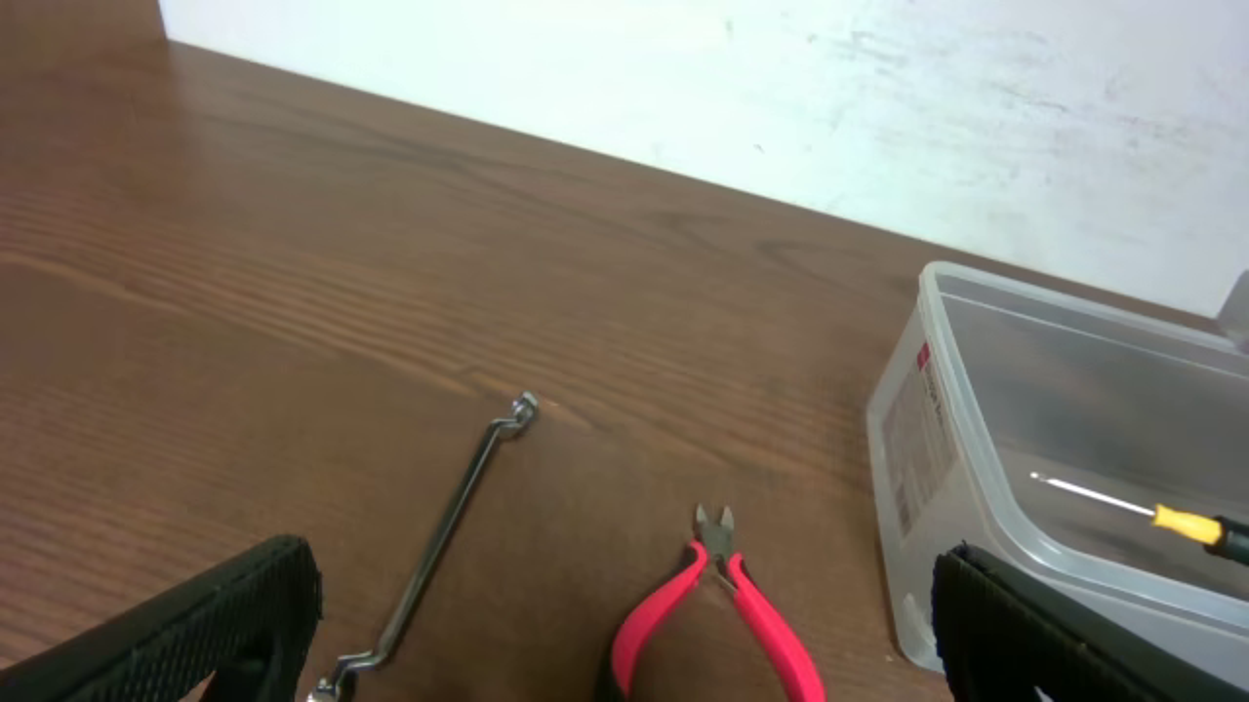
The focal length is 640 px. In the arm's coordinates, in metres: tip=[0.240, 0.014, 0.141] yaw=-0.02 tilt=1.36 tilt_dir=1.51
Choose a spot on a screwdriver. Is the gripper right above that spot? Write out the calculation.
Screwdriver: at (1220, 533)
Where the gripper would land: below the picture
Offset right in the picture: about 0.291 m
Offset up in the picture: about 0.120 m
Picture right, in the arm's axes = (cos(yaw), sin(yaw)) = (cos(-0.02), sin(-0.02)) = (1.000, -0.020)
Picture up, in the arm's axes = (-sin(yaw), cos(yaw)) = (0.020, 1.000)
Move = offset right * picture right + offset up * picture up = 0.291 * (1.000, -0.020) + 0.120 * (0.020, 1.000) = (0.293, 0.114) m
Goal = tip + move = (0.240, 0.014) + (0.293, 0.114) = (0.533, 0.128) m
Distance to move = sqrt(0.293^2 + 0.114^2) = 0.314 m
Lined up (within 0.02 m)? 0.314 >= 0.02, so no
